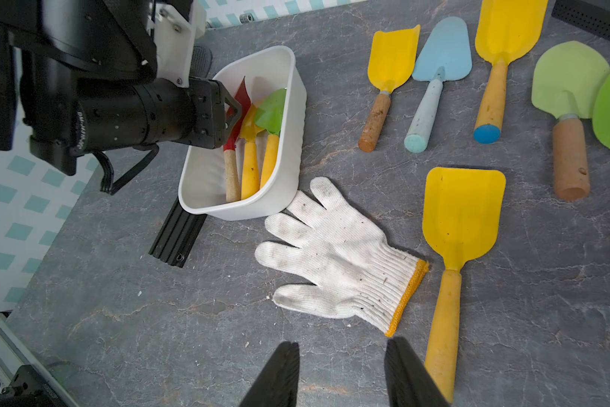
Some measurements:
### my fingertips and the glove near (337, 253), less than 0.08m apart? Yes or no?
no

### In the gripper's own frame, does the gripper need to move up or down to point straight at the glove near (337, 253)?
down

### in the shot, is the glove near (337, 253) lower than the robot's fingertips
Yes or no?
no

